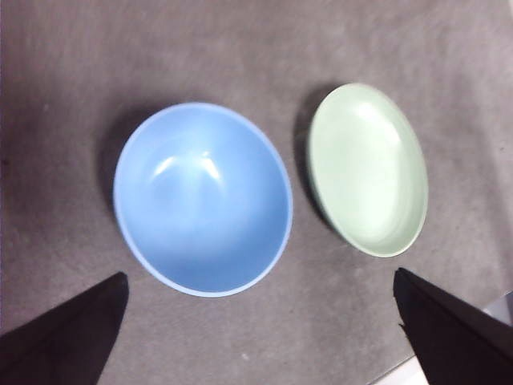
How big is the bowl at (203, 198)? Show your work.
True span ≈ 13.8 cm
Edges: (148, 118), (257, 281)
Span in pixels = √((257 - 148)² + (281 - 118)²) = 196 px
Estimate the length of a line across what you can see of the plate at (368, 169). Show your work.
True span ≈ 19.8 cm
Edges: (339, 87), (395, 255)
Span in pixels = √((395 - 339)² + (255 - 87)²) = 177 px
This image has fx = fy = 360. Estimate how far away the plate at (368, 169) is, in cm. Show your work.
Depth = focal length · true span / span in pixels = 360 · 19.8 / 177 = 40.3 cm
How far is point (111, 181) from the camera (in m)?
0.27
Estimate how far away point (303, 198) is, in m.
0.38
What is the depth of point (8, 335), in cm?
8.3
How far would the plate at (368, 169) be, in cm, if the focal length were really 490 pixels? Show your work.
Depth = focal length · true span / span in pixels = 490 · 19.8 / 177 = 54.8 cm
